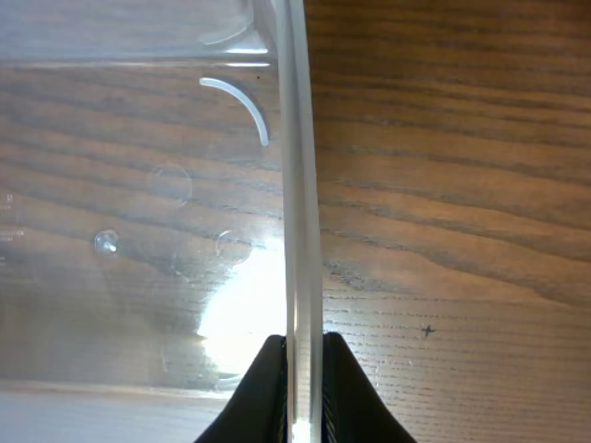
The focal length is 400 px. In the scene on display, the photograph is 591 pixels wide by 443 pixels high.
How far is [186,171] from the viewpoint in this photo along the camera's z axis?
180mm

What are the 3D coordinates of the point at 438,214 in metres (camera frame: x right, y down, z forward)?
(0.063, -0.003, 0.175)

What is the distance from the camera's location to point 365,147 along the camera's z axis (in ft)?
0.561

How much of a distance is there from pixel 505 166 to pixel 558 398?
11.6 centimetres

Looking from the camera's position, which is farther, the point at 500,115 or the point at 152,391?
the point at 152,391

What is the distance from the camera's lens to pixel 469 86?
0.162 m

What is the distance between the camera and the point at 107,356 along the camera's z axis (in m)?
0.203

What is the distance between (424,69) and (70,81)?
0.152 meters

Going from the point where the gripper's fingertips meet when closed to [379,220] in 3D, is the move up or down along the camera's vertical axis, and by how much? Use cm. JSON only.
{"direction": "up", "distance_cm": 3.5}

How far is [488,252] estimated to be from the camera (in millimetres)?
177

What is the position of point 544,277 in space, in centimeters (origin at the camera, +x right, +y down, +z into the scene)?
(11.1, 2.5, 17.7)

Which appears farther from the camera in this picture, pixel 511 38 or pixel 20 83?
pixel 20 83

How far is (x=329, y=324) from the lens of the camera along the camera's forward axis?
19.0 centimetres

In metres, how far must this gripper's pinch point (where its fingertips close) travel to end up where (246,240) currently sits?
0.096

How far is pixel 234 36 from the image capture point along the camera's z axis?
161mm

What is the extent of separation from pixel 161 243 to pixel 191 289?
0.087ft

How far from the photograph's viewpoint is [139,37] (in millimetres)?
168

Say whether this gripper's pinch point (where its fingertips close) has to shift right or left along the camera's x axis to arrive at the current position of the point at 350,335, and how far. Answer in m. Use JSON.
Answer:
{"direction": "right", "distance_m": 0.026}

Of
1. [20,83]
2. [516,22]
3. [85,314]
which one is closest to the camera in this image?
[516,22]

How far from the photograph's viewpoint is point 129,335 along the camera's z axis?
0.199 meters

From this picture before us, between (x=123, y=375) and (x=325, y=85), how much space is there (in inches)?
6.85

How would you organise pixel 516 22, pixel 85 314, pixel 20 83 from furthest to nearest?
pixel 85 314 > pixel 20 83 > pixel 516 22

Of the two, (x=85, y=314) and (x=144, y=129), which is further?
(x=85, y=314)

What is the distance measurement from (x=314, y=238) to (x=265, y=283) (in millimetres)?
33

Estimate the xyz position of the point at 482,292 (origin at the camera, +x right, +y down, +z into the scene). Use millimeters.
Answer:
(85, 32, 181)

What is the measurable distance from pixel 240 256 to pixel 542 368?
15.1cm

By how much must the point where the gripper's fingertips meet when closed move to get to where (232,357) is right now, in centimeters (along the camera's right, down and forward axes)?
(-3.2, 3.3, 10.3)
